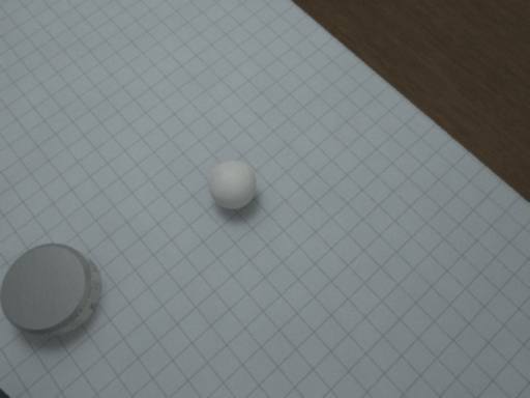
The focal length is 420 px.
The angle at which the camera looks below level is 70 deg.
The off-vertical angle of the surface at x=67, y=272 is 90 deg.
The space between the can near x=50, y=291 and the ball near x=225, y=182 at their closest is 5.3 inches.
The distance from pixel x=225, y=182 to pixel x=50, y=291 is 7.5 inches.
